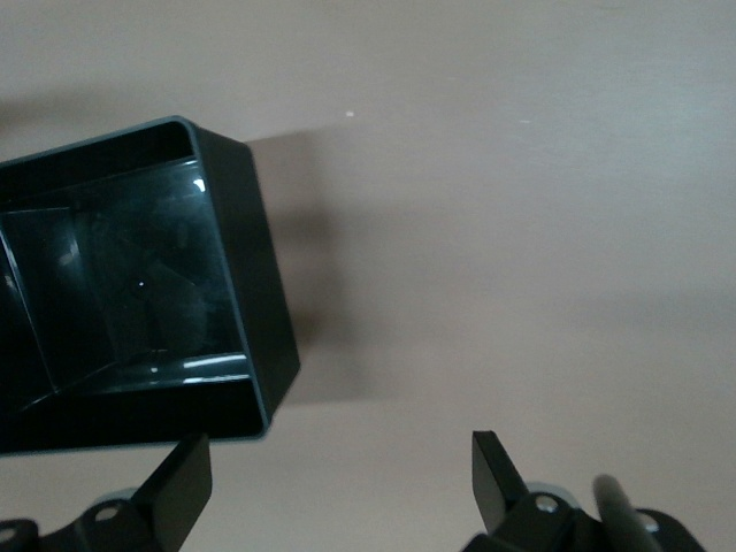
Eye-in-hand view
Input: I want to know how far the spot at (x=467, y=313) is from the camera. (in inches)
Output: Approximately 15.4 in.
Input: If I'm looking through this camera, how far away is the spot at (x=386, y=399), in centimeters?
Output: Close to 42.5 cm.
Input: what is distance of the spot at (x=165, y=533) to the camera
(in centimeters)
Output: Roughly 11.6 cm from the viewpoint.
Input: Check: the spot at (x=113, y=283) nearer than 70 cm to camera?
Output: Yep
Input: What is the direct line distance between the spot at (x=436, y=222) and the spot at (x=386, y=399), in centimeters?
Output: Roughly 17.4 cm in a straight line.
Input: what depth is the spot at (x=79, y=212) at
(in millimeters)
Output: I'd estimate 429 mm.
